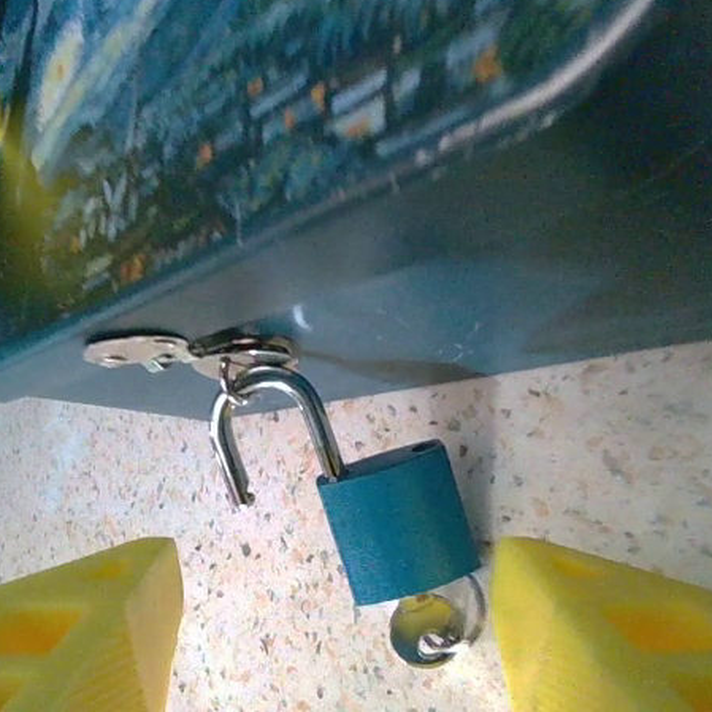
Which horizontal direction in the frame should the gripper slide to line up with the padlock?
right
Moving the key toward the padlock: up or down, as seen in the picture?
up
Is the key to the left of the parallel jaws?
no
